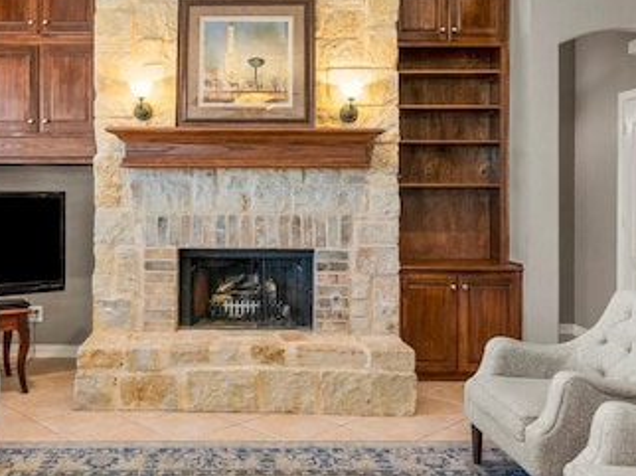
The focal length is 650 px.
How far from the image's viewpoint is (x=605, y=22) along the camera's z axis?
4.49 metres

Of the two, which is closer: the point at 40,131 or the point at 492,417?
the point at 492,417

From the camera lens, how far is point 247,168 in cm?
409

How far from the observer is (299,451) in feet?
10.9

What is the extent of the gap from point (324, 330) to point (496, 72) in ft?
7.03

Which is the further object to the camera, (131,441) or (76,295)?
(76,295)

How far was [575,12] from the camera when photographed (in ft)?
14.6

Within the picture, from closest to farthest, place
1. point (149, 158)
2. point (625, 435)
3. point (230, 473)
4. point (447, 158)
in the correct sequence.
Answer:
point (625, 435)
point (230, 473)
point (149, 158)
point (447, 158)

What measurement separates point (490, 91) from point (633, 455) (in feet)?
10.2

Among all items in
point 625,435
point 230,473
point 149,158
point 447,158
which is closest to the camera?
point 625,435

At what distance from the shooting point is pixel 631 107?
17.6 ft

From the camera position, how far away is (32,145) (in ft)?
13.6

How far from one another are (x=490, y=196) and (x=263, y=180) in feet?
5.76

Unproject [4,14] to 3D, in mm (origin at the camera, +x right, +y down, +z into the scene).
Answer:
(-2124, -1517, 4107)

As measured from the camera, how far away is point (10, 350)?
14.5 feet

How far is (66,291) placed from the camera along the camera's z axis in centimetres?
466

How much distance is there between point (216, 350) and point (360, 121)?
5.56 ft

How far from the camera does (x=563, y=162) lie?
5.87 m

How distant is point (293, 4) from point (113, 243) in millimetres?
1916

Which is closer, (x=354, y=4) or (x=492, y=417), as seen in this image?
(x=492, y=417)

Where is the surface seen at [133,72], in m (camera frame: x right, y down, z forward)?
(-1.19, -1.07, 4.02)

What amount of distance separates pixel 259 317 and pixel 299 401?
0.76m

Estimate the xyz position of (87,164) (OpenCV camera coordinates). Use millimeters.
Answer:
(-1624, -516, 4405)
